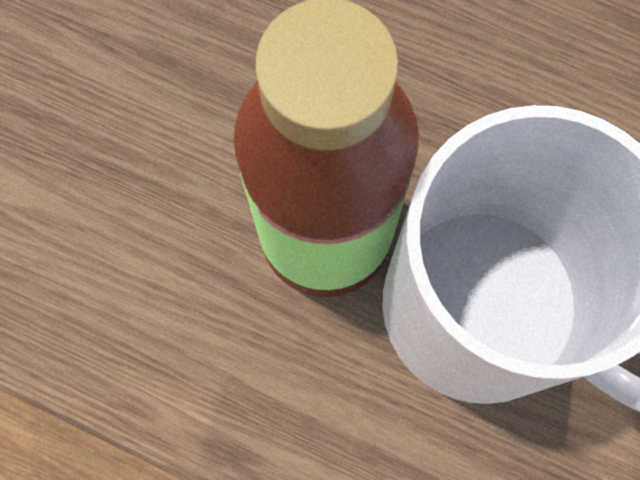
Can you tell me whether point (275, 172) or point (411, 323) is closer to the camera?
(1) point (275, 172)
(2) point (411, 323)
(1) point (275, 172)
Please tell me whether point (360, 234) or the bottle at pixel (326, 146) is farther from the camera.
(1) point (360, 234)
(2) the bottle at pixel (326, 146)
(1) point (360, 234)
Quick one: point (163, 220) nearer the lens than point (305, 22)?
(1) No
(2) Yes
(1) No
Based on this photo, what's the distance between point (163, 220) and the bottle at pixel (326, 146)?
(1) 5.9 centimeters
(2) 14.8 centimeters
(3) 9.3 centimeters
(2) 14.8 centimeters
In this image, which is closer: point (309, 305) or point (627, 292)?
(1) point (309, 305)
(2) point (627, 292)
(2) point (627, 292)
How far apart, point to point, are point (360, 234) and point (627, 292)?
(1) 4.0 centimeters
(2) 8.3 centimeters
(2) 8.3 centimeters
